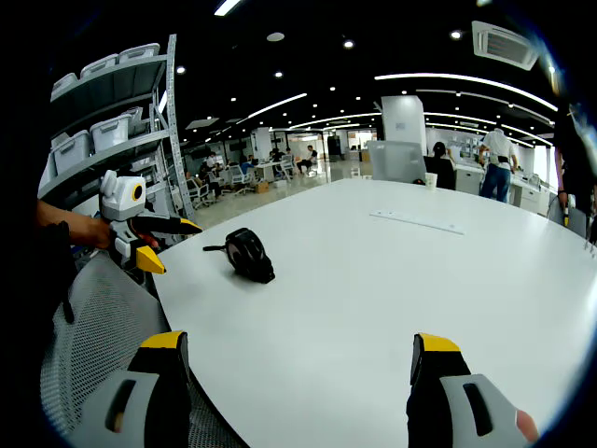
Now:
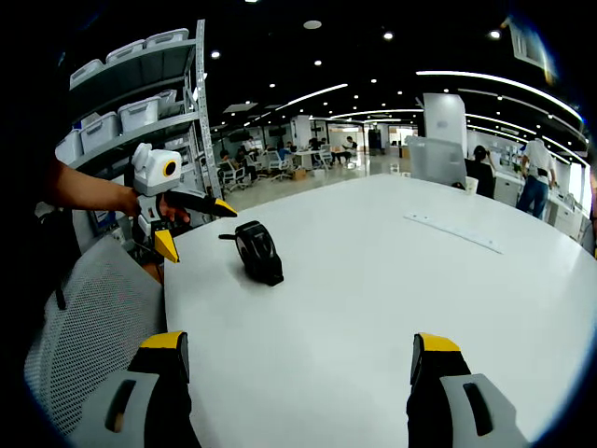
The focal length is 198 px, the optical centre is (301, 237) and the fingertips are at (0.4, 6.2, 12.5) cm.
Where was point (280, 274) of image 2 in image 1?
[272, 272]
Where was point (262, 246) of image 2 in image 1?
[254, 248]
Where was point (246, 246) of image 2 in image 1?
[239, 250]
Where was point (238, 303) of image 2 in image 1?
[232, 306]
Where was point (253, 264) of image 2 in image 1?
[245, 267]
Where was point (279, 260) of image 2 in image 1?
[269, 261]
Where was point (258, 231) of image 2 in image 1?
[249, 235]
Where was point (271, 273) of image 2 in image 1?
[264, 273]
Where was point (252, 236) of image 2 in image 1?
[244, 241]
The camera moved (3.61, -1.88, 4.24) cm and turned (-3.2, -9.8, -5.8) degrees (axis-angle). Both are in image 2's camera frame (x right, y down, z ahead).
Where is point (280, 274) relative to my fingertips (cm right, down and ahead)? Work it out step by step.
Match in image 1: (272, 272)
Lens distortion: small
Corrected for the turn = (272, 272) rotated by (3.2, 9.8, 5.8) degrees = (303, 259)
Disparity in x = 303 - 280 = 23 px
Pixels from centre = 303 - 301 = 2 px
Depth = (focal length * move right - pixels from centre * move ahead) / disparity = (198 * 3.61 - 2 * 4.24) / 23 = (714.78 - 8.48) / 23 = 706.3 / 23 = 30.7 cm
Right of the camera = (x - centre x) * depth / focal length = (280 - 301) * 30.7 / 198 = -3.3 cm
Down from the camera = (y - centre y) * depth / focal length = (274 - 237) * 30.7 / 198 = 5.7 cm
From the fingertips = (right, down, depth) - fingertips = (-3.3, 5.7, 30.7) - (0.4, 6.2, 12.5) = (-3.7, -0.5, 18.2) cm
Would closing now pinch that exact spot? no
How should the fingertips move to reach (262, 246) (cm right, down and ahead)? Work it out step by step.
Match in image 1: (254, 248)
Lens distortion: small
Corrected for the turn = (254, 248) rotated by (3.2, 9.8, 5.8) degrees = (288, 234)
Disparity in x = 288 - 262 = 26 px
Pixels from centre = 288 - 301 = -13 px
Depth = (focal length * move right - pixels from centre * move ahead) / disparity = (198 * 3.61 - (-13) * 4.24) / 26 = (714.78 - (-55.12)) / 26 = 769.9 / 26 = 29.6 cm
Right of the camera = (x - centre x) * depth / focal length = (262 - 301) * 29.6 / 198 = -5.8 cm
Down from the camera = (y - centre y) * depth / focal length = (246 - 237) * 29.6 / 198 = 1.3 cm
From the fingertips = (right, down, depth) - fingertips = (-5.8, 1.3, 29.6) - (0.4, 6.2, 12.5) = (-6.2, -4.9, 17.1) cm
Would closing now pinch that exact spot? no
